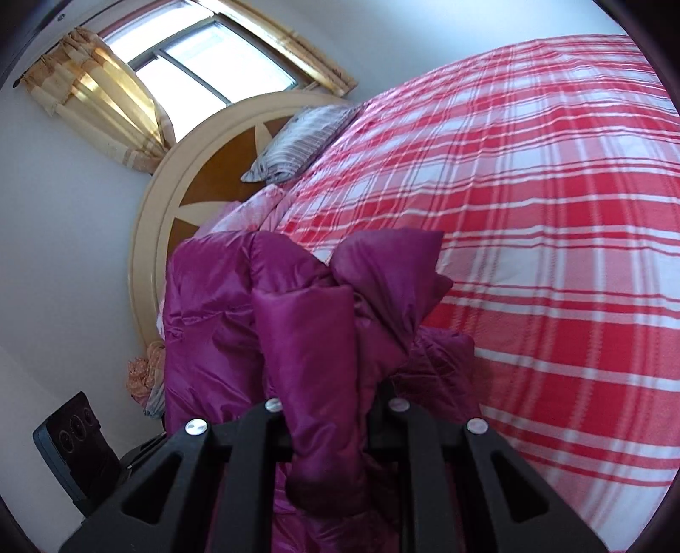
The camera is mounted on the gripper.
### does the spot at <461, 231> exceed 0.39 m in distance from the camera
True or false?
False.

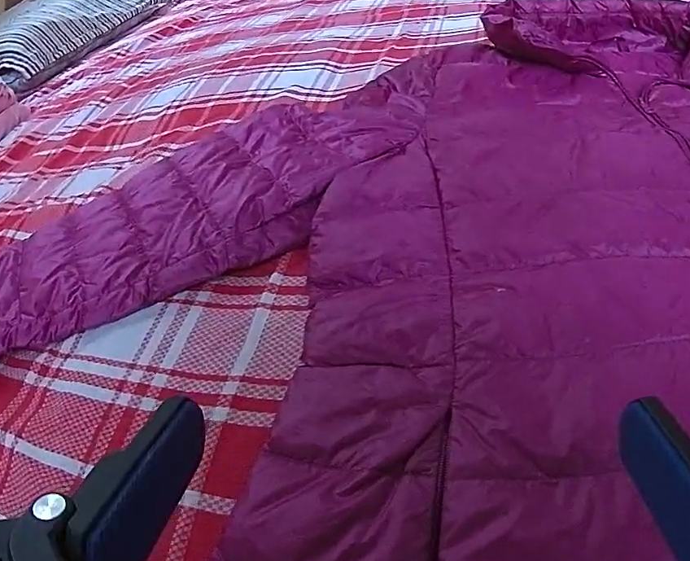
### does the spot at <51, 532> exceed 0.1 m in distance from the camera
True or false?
False.

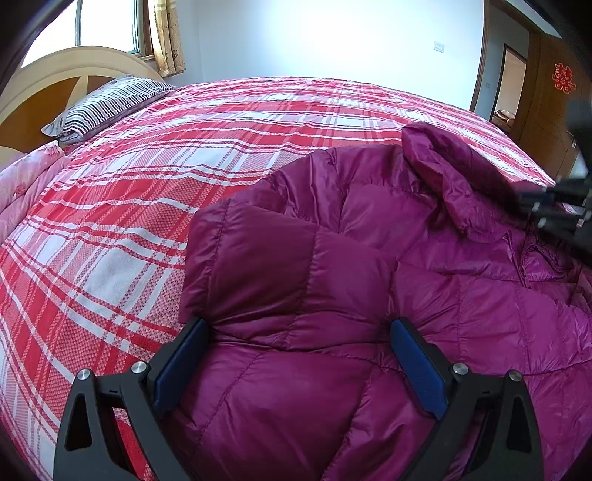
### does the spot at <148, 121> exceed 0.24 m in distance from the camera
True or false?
True.

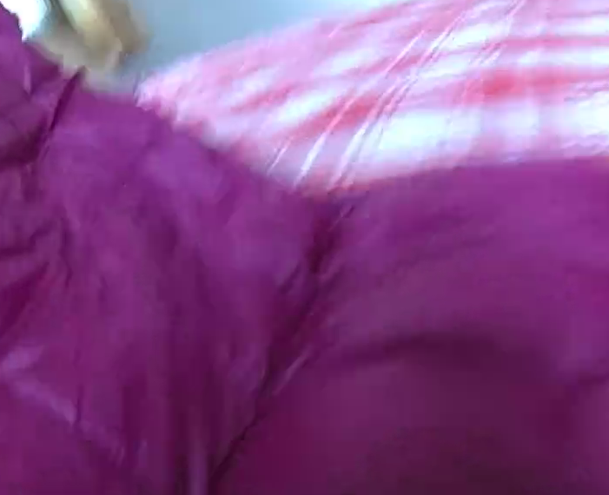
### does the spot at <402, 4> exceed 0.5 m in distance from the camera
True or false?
True.

